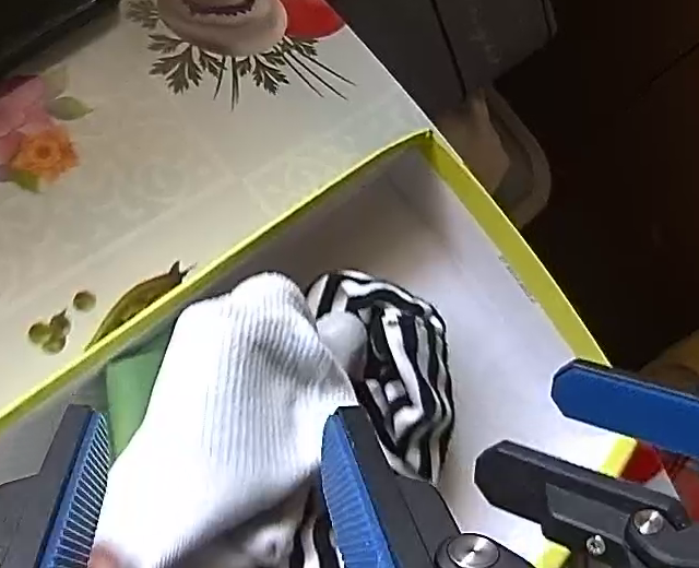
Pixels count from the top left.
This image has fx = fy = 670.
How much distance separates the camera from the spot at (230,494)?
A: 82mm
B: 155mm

B

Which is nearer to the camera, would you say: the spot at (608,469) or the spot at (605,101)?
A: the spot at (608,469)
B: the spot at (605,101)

A

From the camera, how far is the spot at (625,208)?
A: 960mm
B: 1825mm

A

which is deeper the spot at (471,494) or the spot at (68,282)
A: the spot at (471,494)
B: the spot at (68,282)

A

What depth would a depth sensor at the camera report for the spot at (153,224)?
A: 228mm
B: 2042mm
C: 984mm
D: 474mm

A

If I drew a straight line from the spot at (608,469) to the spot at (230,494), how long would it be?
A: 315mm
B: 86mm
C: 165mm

C

